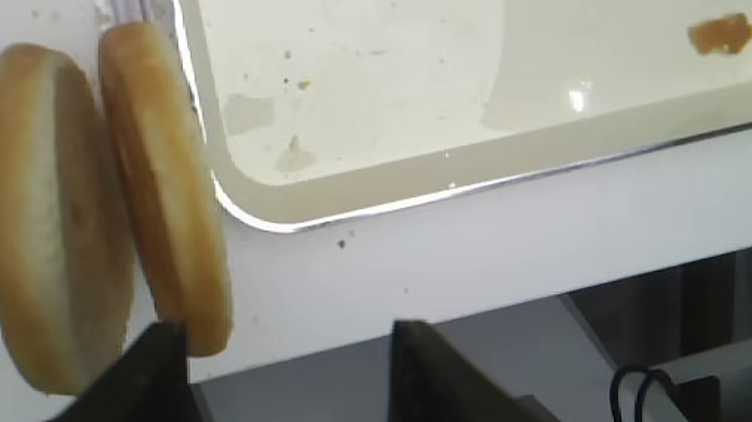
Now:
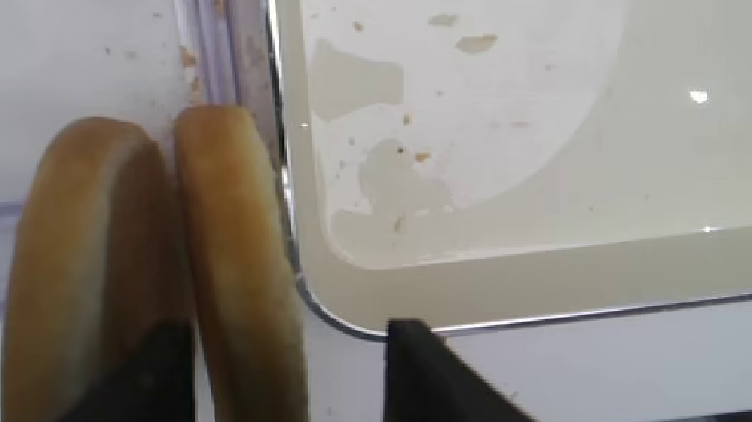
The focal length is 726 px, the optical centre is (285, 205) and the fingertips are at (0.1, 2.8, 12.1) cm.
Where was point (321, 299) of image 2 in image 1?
[234, 202]
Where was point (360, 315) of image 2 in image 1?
[268, 214]
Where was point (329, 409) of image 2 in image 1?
[254, 316]
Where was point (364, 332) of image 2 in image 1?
[273, 230]
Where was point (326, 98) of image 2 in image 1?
[220, 41]
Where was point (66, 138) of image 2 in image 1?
[5, 60]
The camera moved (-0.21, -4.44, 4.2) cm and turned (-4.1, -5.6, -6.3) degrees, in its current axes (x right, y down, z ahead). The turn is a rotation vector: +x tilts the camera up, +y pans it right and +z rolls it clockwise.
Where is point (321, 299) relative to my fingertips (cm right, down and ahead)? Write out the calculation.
Match in image 1: (234, 202)
Lens distortion: small
Without the rotation = (234, 202) rotated by (4.1, 5.6, 6.3) degrees = (308, 148)
Parallax in y = 148 - 299 = -151 px
Pixels from centre = 148 - 205 = -57 px
Depth = (focal length × move down - pixels from centre × move ahead) / parallax = (726 × (-4.44) - (-57) × 4.2) / (-151) = (-3223.44 - (-239.4)) / (-151) = -2984.04 / (-151) = 19.8 cm
Right of the camera = (x - centre x) × depth / focal length = (321 - 285) × 19.8 / 726 = 1.0 cm
Down from the camera = (y - centre y) × depth / focal length = (299 - 205) × 19.8 / 726 = 2.6 cm
From the fingertips = (right, down, depth) - fingertips = (1.0, 2.6, 19.8) - (0.1, 2.8, 12.1) = (0.9, -0.2, 7.7) cm
If I closed now, would that point be between the fingertips? no
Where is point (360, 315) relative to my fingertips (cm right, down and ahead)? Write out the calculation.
Match in image 1: (268, 214)
Lens distortion: small
Without the rotation = (268, 214) rotated by (4.1, 5.6, 6.3) degrees = (341, 164)
Parallax in y = 164 - 315 = -151 px
Pixels from centre = 164 - 205 = -41 px
Depth = (focal length × move down - pixels from centre × move ahead) / parallax = (726 × (-4.44) - (-41) × 4.2) / (-151) = (-3223.44 - (-172.2)) / (-151) = -3051.24 / (-151) = 20.2 cm
Right of the camera = (x - centre x) × depth / focal length = (360 - 285) × 20.2 / 726 = 2.1 cm
Down from the camera = (y - centre y) × depth / focal length = (315 - 205) × 20.2 / 726 = 3.1 cm
From the fingertips = (right, down, depth) - fingertips = (2.1, 3.1, 20.2) - (0.1, 2.8, 12.1) = (2.0, 0.3, 8.1) cm
If I closed now, would that point be between the fingertips? no
